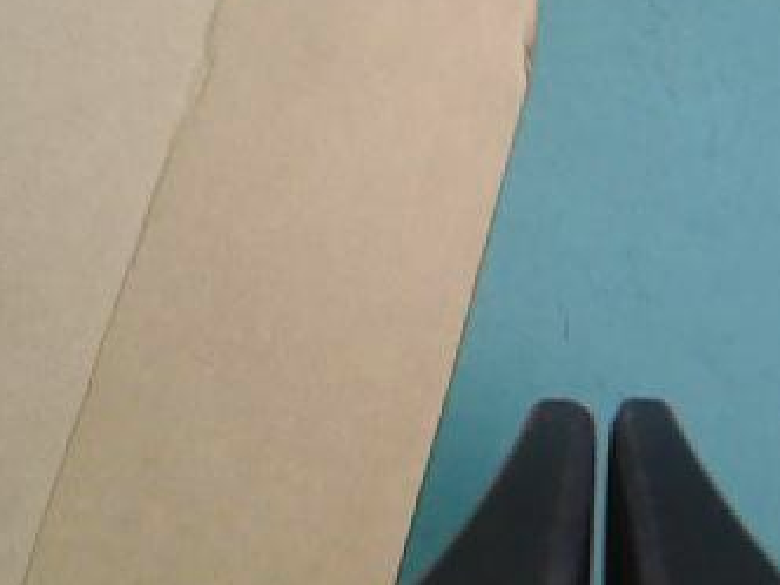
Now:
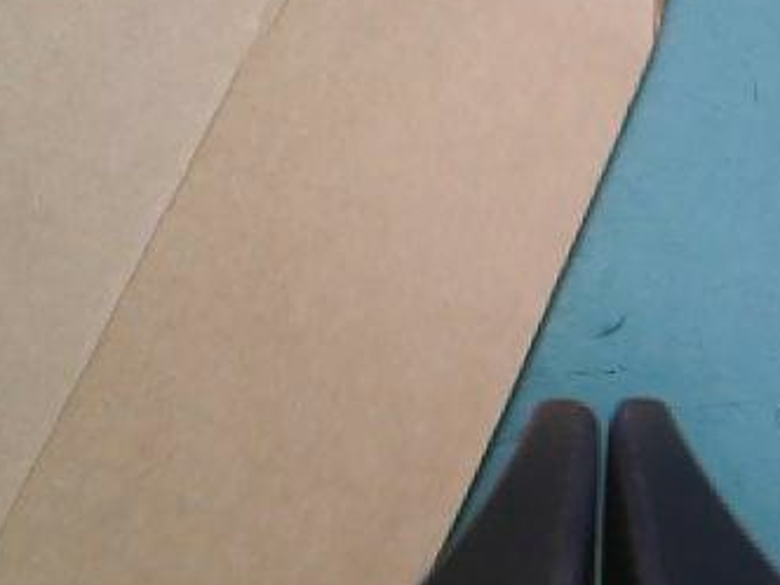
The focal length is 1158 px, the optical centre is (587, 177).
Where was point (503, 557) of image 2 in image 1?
on the gripper
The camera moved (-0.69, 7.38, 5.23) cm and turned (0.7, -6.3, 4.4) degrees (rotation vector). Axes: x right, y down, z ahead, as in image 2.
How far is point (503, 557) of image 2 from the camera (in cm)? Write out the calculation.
Match in image 1: it moves with the camera, so can't triangulate
Depth ≈ 8.7 cm
